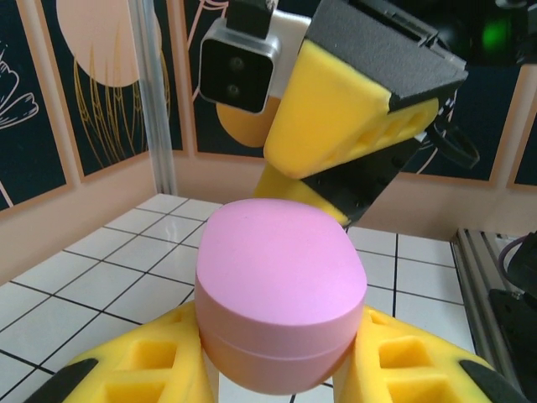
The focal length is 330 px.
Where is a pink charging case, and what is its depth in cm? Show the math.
Pixel: (282, 283)
Endpoints: (196, 287), (362, 307)
Size in pixels = sqrt((362 - 196)**2 + (307 - 287)**2) = 167 px
Real size ~ 3.4 cm
Depth = focal length * real size / size in pixels = 330 * 3.4 / 167 = 6.7 cm
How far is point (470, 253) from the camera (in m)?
0.618
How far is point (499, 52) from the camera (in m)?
0.208
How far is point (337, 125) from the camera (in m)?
0.099
